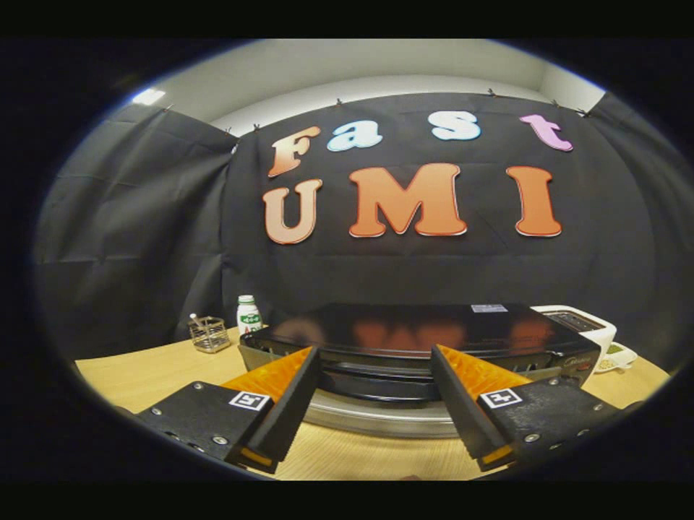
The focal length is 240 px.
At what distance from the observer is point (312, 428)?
21.4cm

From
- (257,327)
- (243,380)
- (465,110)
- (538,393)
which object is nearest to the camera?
(538,393)

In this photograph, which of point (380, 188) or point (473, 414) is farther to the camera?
point (380, 188)

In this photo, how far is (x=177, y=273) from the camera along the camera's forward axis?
1001 mm

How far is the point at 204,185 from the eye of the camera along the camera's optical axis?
1.09 metres

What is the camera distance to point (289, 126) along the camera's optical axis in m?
1.07

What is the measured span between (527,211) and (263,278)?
3.861 feet

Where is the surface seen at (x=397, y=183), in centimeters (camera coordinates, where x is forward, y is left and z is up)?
(82.8, -18.0, 33.3)

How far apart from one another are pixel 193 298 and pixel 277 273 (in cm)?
54.9

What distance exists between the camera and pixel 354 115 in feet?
3.00

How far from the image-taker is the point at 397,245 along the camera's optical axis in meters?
0.83

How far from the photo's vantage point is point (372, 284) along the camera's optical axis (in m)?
0.87

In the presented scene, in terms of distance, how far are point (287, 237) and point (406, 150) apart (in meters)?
0.66

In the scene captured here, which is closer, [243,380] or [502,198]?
[243,380]

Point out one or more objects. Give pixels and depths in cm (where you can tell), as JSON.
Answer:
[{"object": "wooden table", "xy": [146, 375]}, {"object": "white appliance", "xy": [580, 321]}, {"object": "green label", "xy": [248, 318], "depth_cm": 54.4}, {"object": "small white dish", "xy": [617, 358]}, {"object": "small wire basket", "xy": [210, 333]}, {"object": "toaster oven", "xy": [413, 329]}]

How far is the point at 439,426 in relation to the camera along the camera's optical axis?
15.9 cm

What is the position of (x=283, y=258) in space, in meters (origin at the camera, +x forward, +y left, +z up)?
(1.054, 0.293, 0.011)
